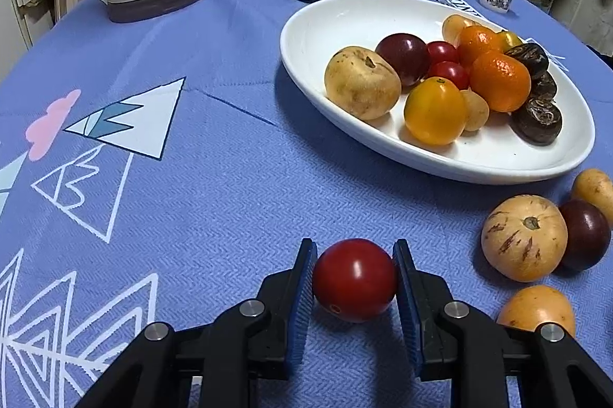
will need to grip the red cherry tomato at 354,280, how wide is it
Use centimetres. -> 2.9
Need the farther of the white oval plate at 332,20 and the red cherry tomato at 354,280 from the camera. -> white oval plate
